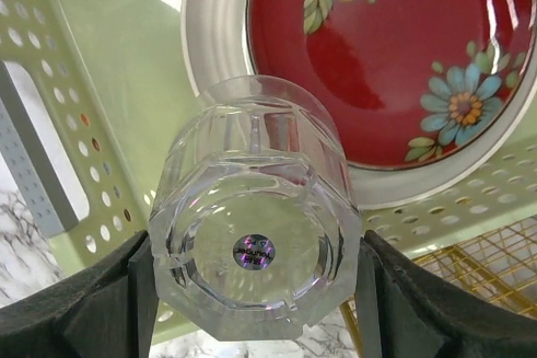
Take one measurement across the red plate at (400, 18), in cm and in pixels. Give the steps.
Physical size ≈ 15.5 cm
Opposite edges: (248, 42), (532, 42)
Size in the image = 532 − 248 = 284 px
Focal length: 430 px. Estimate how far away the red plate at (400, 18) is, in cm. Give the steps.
Distance = focal length × physical size / size in the image = 430 × 15.5 / 284 = 23.5 cm
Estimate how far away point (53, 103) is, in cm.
21.3
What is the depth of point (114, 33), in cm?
25.3
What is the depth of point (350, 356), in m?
0.301
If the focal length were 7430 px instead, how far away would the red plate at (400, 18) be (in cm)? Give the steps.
Distance = focal length × physical size / size in the image = 7430 × 15.5 / 284 = 405.5 cm
